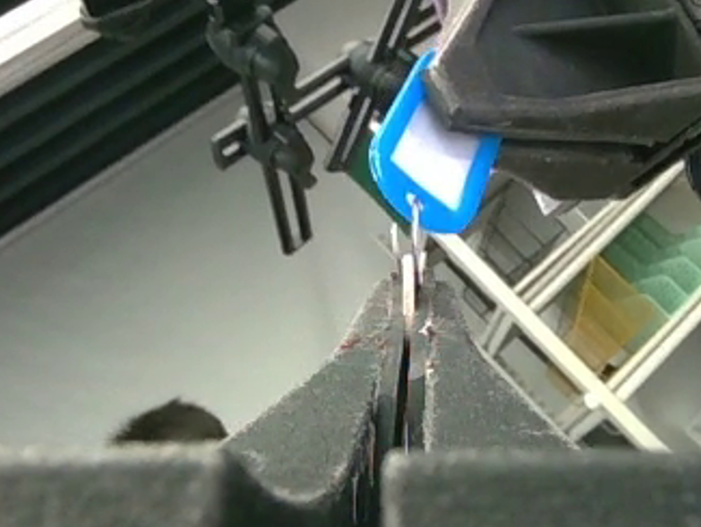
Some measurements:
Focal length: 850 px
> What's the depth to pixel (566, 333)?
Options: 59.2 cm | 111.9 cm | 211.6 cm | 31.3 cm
211.6 cm
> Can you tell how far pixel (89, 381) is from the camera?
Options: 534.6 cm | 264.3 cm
264.3 cm
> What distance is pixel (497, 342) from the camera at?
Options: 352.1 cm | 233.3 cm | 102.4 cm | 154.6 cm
233.3 cm
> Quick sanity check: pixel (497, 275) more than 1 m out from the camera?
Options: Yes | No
Yes
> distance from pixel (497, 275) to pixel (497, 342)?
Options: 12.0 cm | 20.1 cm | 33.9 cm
33.9 cm
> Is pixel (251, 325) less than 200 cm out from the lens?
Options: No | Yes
No
